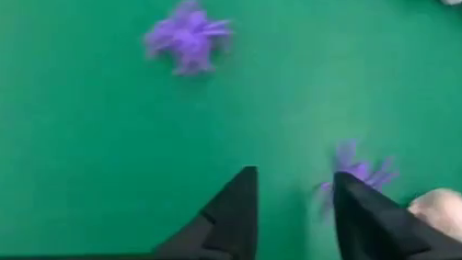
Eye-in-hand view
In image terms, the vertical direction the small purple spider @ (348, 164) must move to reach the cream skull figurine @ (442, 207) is down.
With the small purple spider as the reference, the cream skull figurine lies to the right in the picture.
